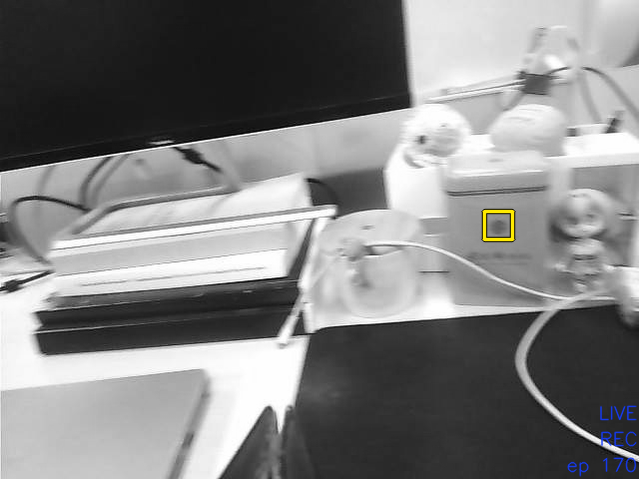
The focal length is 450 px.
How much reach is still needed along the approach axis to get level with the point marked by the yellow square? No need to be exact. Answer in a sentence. Ignoring sideways offset, the point marked by the yellow square is ahead of the fingertips along the tool axis by 285 mm.
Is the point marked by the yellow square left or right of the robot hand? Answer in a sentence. To line up with the point marked by the yellow square, the gripper must shift right.
